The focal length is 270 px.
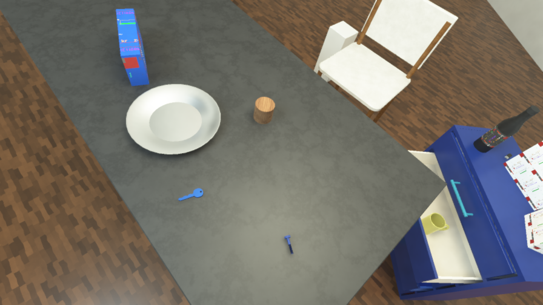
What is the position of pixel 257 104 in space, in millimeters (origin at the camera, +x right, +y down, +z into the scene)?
(-33, -115, 652)

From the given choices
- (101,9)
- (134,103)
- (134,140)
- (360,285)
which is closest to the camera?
(360,285)

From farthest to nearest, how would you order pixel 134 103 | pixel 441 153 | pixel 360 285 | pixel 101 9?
pixel 441 153 → pixel 101 9 → pixel 134 103 → pixel 360 285

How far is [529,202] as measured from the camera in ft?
3.237

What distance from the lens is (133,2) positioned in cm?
86.2

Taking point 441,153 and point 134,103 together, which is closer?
point 134,103

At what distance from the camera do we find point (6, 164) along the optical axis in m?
1.459

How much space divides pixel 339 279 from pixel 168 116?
510mm

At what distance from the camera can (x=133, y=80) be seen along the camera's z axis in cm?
67.0

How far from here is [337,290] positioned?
50.3cm

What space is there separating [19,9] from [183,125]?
61.7 cm

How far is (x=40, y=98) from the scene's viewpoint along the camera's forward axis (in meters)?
1.710

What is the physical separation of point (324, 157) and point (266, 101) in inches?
7.67

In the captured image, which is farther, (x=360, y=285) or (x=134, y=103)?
(x=134, y=103)

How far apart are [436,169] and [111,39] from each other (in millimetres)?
1447

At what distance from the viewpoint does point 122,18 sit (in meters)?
0.672

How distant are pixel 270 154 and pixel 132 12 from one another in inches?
19.84

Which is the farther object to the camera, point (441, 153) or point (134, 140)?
point (441, 153)

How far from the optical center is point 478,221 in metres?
0.988

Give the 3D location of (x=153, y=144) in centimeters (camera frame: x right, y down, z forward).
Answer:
(-25.4, -1.8, 58.9)

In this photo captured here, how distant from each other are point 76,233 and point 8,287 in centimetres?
30.5

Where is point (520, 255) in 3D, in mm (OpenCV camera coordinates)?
(794, 328, 872)

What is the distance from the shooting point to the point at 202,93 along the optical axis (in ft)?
2.232
